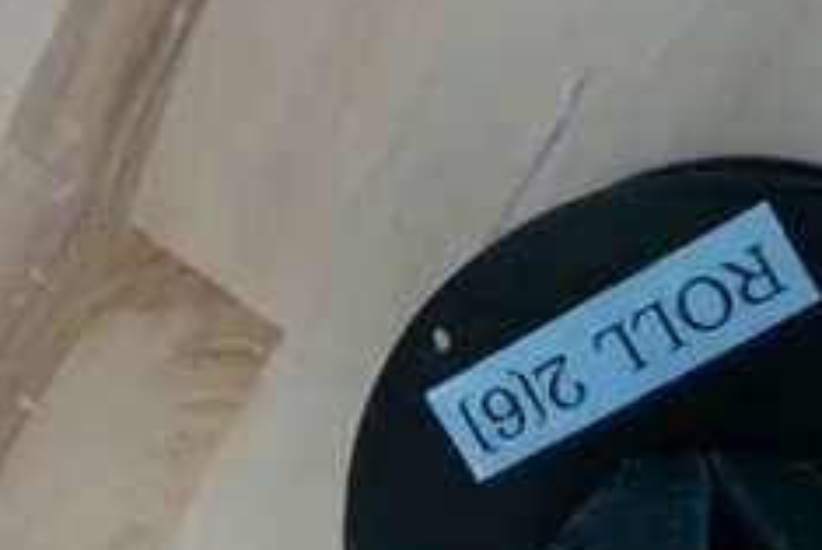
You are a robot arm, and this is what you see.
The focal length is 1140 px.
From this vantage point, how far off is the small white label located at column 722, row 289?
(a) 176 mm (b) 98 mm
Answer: b
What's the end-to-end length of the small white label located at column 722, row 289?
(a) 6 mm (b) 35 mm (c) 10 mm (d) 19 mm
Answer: b
